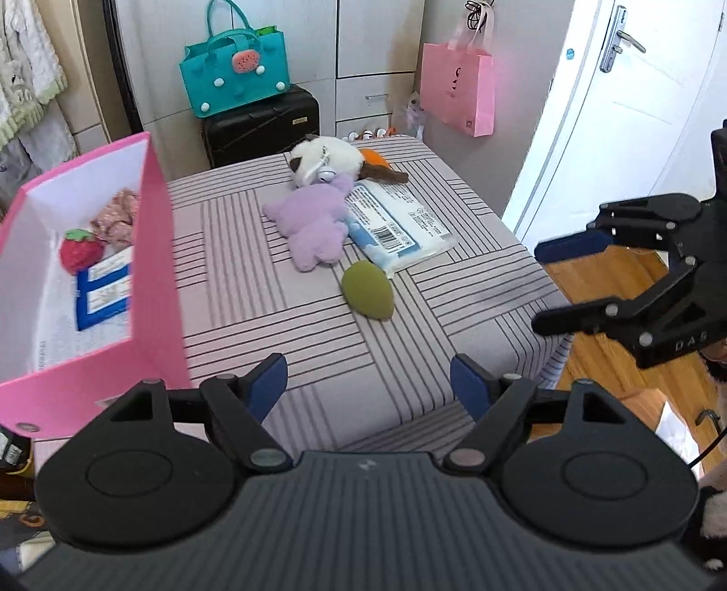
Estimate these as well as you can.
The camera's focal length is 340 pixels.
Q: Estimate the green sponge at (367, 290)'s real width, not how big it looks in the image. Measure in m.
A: 0.041 m
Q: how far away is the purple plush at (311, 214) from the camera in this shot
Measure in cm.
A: 34.2 cm
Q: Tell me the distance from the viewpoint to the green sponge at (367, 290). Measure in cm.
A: 29.5 cm
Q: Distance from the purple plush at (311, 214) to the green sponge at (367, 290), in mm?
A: 106 mm
